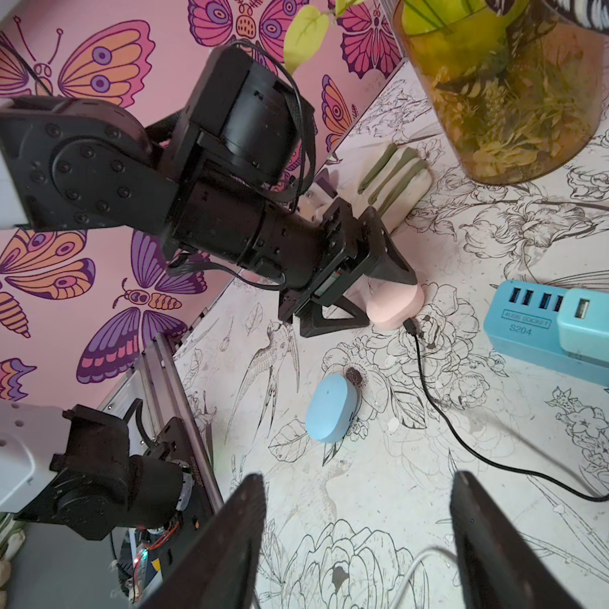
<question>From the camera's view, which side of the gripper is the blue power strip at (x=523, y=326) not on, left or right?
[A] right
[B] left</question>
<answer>B</answer>
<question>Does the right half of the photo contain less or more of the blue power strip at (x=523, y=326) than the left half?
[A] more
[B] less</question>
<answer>A</answer>
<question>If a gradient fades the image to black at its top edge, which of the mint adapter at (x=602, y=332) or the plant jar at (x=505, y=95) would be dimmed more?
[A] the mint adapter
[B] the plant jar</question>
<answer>B</answer>
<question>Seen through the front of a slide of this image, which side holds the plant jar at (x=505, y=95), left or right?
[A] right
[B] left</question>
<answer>A</answer>
